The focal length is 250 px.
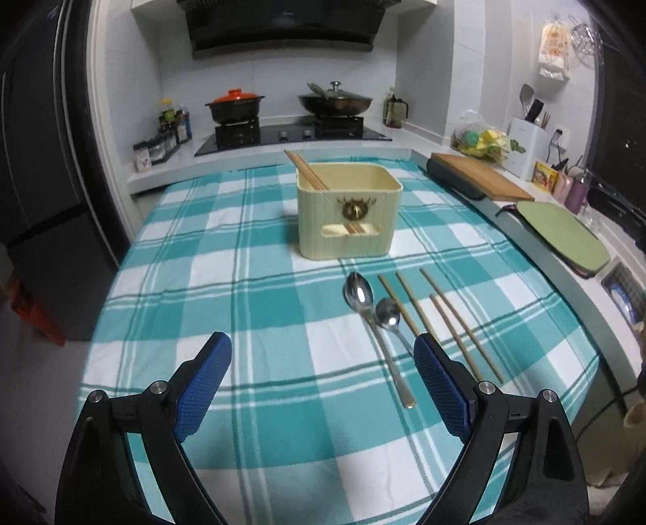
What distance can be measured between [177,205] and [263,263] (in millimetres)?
367

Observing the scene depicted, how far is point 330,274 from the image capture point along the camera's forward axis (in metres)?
0.385

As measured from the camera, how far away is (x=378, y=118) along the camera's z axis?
4.012ft

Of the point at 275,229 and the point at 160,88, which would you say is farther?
the point at 160,88

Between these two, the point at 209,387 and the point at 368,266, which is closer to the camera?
the point at 209,387

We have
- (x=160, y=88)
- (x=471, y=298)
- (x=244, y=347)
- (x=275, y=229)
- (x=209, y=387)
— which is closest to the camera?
(x=209, y=387)

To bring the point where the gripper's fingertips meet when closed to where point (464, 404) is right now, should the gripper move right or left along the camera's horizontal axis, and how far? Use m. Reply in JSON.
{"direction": "right", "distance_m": 0.047}

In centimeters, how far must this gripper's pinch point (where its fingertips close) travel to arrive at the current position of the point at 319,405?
15.2

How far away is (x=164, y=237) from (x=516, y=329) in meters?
0.690

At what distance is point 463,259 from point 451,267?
1.66 inches

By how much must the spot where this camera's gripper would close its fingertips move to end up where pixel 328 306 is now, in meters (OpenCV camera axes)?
(0.011, 0.018, 0.208)

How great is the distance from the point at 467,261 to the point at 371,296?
22.4 centimetres

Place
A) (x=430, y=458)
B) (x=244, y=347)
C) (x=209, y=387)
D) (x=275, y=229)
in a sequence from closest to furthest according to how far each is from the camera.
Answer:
1. (x=209, y=387)
2. (x=430, y=458)
3. (x=244, y=347)
4. (x=275, y=229)

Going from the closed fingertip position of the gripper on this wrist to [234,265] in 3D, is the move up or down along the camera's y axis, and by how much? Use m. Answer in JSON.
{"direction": "up", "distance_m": 0.037}

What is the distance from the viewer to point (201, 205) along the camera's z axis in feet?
1.843

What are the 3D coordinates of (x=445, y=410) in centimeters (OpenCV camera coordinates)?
(4.7, 5.4, 7.4)

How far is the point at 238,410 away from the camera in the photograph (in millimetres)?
225

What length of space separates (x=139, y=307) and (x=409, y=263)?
17.97 inches

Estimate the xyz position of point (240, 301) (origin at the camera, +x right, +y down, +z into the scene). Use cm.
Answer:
(-11.5, 4.9, 34.1)

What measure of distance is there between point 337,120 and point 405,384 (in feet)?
3.267

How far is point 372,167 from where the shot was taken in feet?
1.414

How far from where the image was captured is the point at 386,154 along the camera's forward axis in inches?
31.27

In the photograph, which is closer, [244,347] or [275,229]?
[244,347]

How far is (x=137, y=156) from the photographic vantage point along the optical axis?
0.621 metres

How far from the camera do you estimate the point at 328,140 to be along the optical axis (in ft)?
2.689

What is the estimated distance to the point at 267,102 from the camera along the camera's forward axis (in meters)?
1.051

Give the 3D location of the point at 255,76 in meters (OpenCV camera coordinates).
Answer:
(-0.323, -0.947, 0.939)
